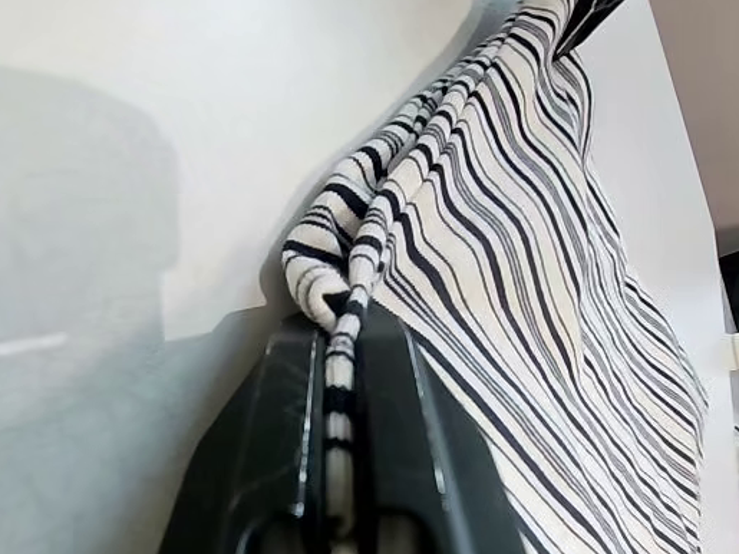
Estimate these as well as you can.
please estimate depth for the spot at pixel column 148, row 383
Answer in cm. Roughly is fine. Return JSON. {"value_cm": 7}
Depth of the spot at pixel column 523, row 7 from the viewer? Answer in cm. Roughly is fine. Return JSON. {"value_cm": 19}
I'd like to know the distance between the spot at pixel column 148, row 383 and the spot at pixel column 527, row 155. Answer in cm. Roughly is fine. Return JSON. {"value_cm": 16}
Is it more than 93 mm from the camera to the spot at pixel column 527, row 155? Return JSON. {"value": true}
